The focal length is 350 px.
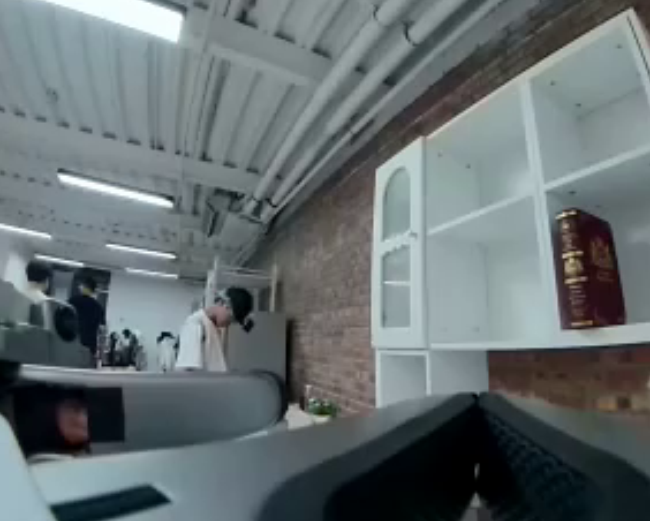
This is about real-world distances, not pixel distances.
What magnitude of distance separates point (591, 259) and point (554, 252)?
8.0cm

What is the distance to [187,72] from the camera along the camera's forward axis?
2.478 metres

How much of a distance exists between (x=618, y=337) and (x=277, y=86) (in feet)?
8.385

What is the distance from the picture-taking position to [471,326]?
96.5cm

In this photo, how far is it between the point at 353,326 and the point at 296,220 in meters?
1.777

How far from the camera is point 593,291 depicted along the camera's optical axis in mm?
470

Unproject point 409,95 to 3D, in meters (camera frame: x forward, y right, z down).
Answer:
(1.777, 0.406, -0.905)

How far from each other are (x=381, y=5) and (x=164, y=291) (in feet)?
16.726

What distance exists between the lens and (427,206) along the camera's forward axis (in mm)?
994

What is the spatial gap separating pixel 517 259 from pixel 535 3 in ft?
3.487

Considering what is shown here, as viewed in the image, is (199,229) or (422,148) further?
(199,229)

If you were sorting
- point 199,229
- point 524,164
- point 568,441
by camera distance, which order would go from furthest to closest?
point 199,229 > point 524,164 > point 568,441

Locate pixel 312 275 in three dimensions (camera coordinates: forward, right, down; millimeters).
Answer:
(2908, -100, 117)

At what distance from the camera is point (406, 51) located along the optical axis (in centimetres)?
138.0

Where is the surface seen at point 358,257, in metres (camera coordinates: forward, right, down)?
(2.138, 0.194, -0.020)

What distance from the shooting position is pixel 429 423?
9.6 centimetres

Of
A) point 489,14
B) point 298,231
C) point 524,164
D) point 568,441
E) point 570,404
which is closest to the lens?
point 568,441

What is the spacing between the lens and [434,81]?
1606mm

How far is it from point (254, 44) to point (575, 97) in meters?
1.855

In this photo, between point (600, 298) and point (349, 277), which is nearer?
point (600, 298)

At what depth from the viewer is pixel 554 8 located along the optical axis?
89.7cm

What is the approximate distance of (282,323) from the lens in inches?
126.60
